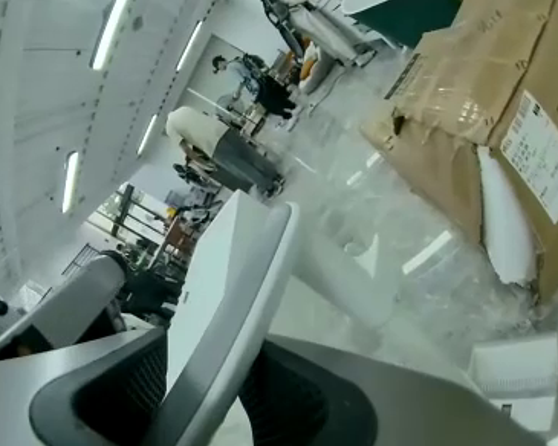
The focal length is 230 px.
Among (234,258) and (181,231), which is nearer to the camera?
(234,258)

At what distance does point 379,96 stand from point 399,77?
1104mm

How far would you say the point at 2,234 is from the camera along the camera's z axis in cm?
161.7

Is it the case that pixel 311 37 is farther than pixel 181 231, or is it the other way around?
pixel 181 231

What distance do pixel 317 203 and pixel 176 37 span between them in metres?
4.385

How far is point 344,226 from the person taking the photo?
4.894 feet

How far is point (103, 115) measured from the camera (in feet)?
9.415

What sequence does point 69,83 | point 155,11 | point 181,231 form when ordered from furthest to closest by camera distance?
point 181,231 → point 155,11 → point 69,83

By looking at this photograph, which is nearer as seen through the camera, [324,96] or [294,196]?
[294,196]

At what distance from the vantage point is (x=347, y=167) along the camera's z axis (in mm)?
1790

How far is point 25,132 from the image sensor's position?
4.596 ft

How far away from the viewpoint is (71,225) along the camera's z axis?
3.509 m

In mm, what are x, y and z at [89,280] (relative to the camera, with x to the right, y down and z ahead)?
(-104, 34, 99)

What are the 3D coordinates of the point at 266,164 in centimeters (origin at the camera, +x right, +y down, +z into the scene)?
(-11.7, -64.1, 252.2)

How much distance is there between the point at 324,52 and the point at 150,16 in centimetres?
272.1

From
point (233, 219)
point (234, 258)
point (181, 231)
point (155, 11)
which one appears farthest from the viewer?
point (181, 231)

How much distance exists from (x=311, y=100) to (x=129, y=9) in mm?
2871

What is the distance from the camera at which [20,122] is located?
1279 mm

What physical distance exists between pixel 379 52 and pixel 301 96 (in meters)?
2.038

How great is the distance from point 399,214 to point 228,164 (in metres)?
1.720

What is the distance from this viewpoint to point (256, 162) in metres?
2.437

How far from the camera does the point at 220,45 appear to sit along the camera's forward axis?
14.382 feet

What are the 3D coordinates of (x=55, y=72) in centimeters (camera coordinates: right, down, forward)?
(-221.6, -167.2, 141.7)
